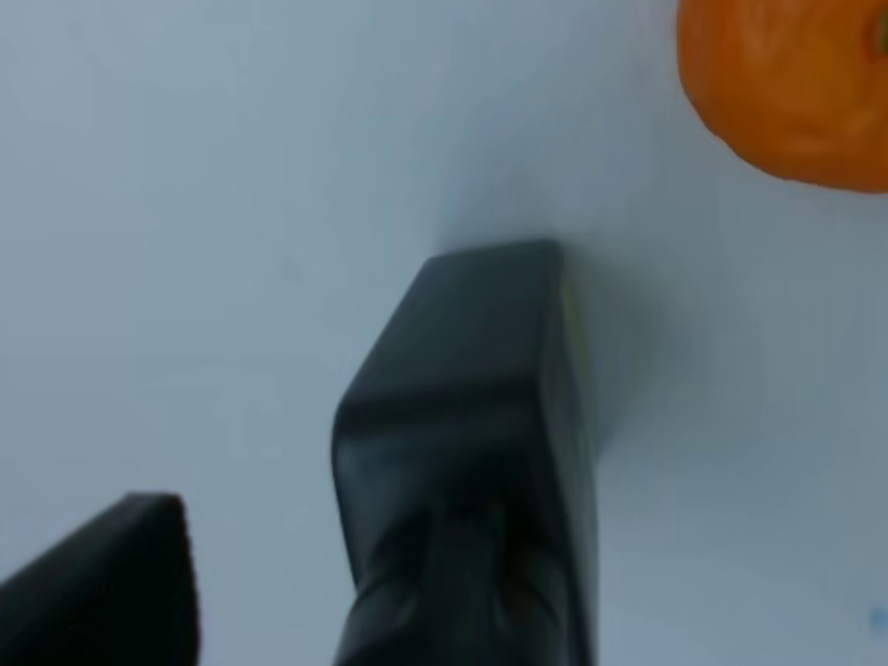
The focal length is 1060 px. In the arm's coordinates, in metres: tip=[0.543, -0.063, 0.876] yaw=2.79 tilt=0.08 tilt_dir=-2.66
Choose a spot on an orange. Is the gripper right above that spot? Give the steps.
Orange: pixel (871, 13)
Going straight down, the gripper lands at: (546, 197)
Gap right in the picture ≈ 0.057 m
Gap up in the picture ≈ 0.049 m
Picture right, in the arm's axes = (cos(yaw), sin(yaw)) = (cos(2.79), sin(2.79)) = (-0.939, 0.344)
Picture up, in the arm's axes = (-sin(yaw), cos(yaw)) = (-0.344, -0.939)
Move = gap right × picture right + gap up × picture up = 0.057 × (-0.939, 0.344) + 0.049 × (-0.344, -0.939) = (-0.070, -0.026) m
New position = tip + move = (0.543, -0.063) + (-0.070, -0.026) = (0.473, -0.089) m
Distance to move = √((-0.070)² + (-0.026)²) = 0.075 m
Lined up (within 0.02 m)? 0.075 ≥ 0.02, so no
